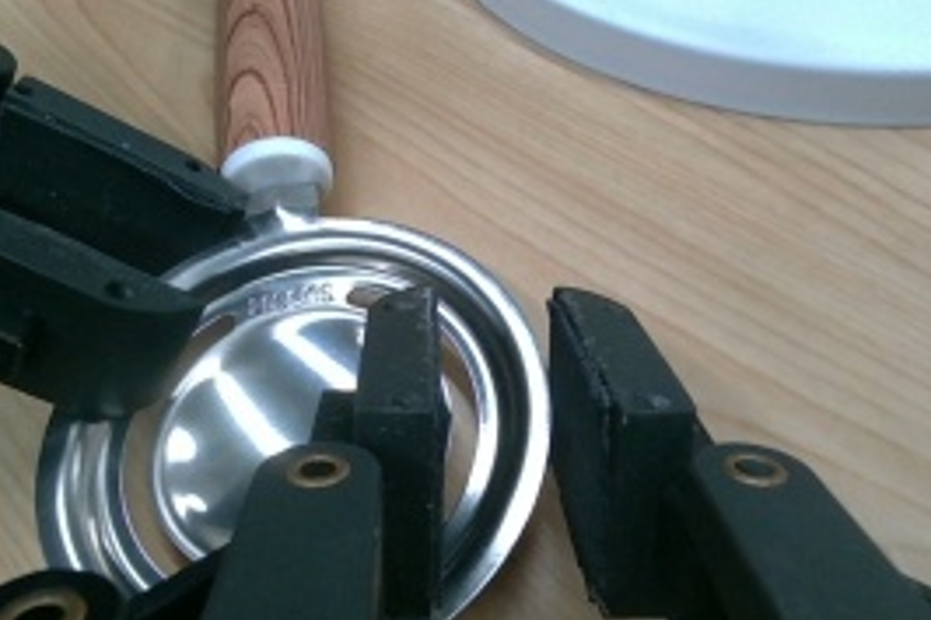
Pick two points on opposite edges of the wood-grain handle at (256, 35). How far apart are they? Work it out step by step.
Real size ≈ 2.0 cm
Edges: (222, 35), (320, 35)
Size in the image = 320 - 222 = 98 px
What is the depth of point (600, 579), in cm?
7.9
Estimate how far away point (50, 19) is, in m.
0.20
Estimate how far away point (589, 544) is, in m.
0.08
